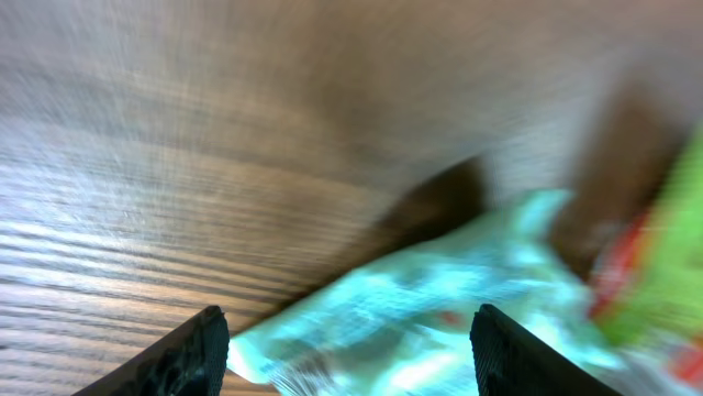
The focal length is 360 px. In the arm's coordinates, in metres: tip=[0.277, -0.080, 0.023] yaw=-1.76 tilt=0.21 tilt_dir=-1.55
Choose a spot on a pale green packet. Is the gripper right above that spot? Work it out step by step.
Pale green packet: pixel (369, 340)
Spot straight below the gripper: (329, 252)
Error right in the picture ≈ 0.013 m
Error up in the picture ≈ -0.031 m
Picture right, in the arm's axes = (cos(yaw), sin(yaw)) = (cos(-1.76), sin(-1.76)) = (-0.188, -0.982)
Picture up, in the arm's axes = (-sin(yaw), cos(yaw)) = (0.982, -0.188)
Move = error right × picture right + error up × picture up = 0.013 × (-0.188, -0.982) + (-0.031) × (0.982, -0.188) = (-0.033, -0.007) m
New position = tip + move = (0.277, -0.080) + (-0.033, -0.007) = (0.244, -0.087) m
Length of the move = √((-0.033)² + (-0.007)²) = 0.034 m
Lined up (within 0.02 m)? 0.034 ≥ 0.02, so no
